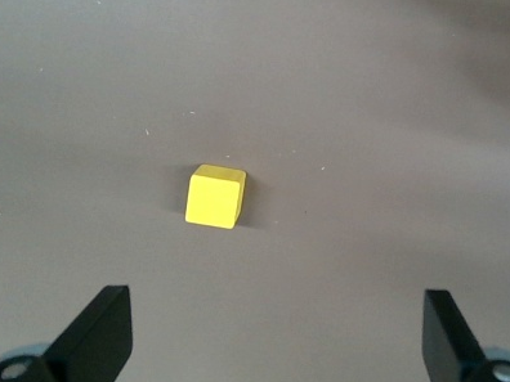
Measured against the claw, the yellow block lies left.
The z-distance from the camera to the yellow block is 49.4cm.
